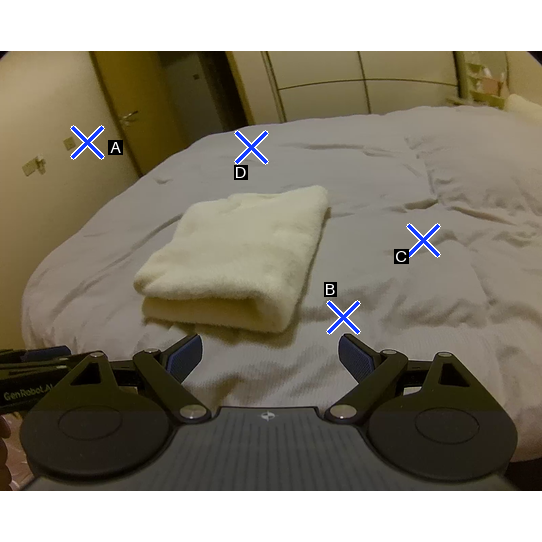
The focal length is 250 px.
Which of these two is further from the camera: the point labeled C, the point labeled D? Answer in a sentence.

The point labeled D lies farther out.

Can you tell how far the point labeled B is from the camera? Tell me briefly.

26.3 cm or so.

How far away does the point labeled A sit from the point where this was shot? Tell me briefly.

Estimated at 119.9 cm.

